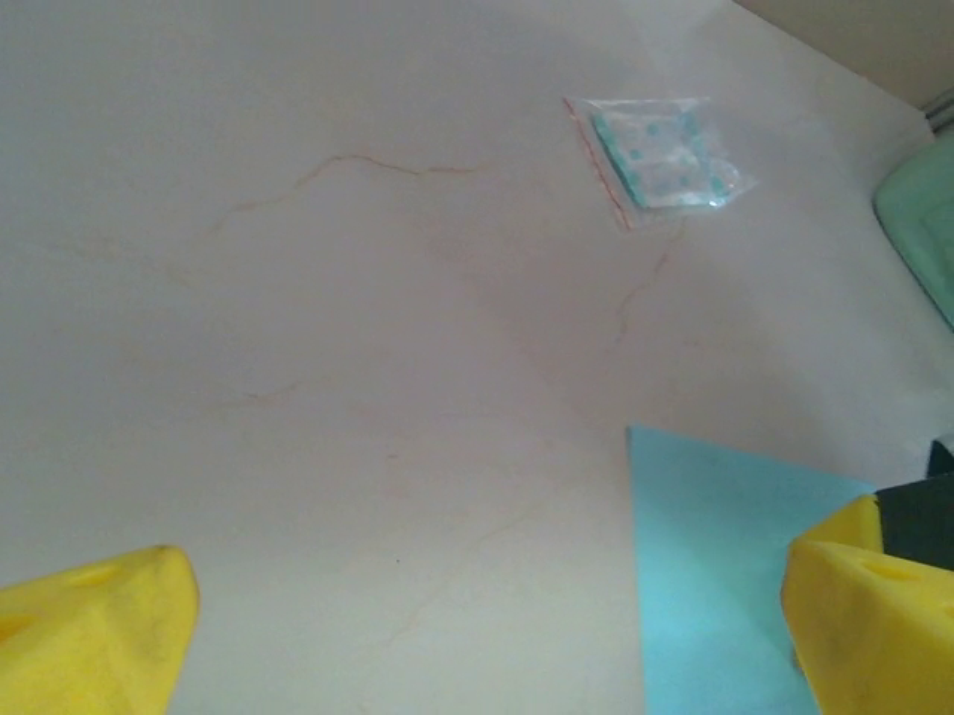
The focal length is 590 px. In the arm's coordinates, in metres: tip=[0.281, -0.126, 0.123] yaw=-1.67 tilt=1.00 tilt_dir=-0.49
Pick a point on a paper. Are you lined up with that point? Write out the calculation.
Paper: at (720, 513)
Where the gripper would land if it went straight down: (306, 606)
Gap right in the picture ≈ 0.194 m
Gap up in the picture ≈ 0.044 m
Picture right, in the arm's axes = (cos(yaw), sin(yaw)) = (cos(-1.67), sin(-1.67)) = (-0.099, -0.995)
Picture up, in the arm's axes = (-sin(yaw), cos(yaw)) = (0.995, -0.099)
Move = gap right × picture right + gap up × picture up = 0.194 × (-0.099, -0.995) + 0.044 × (0.995, -0.099) = (0.025, -0.197) m
Goal = tip + move = (0.281, -0.126) + (0.025, -0.197) = (0.306, -0.323) m
Length of the move = √(0.025² + (-0.197)²) = 0.199 m
Lined up (within 0.02 m)? 0.199 ≥ 0.02, so no
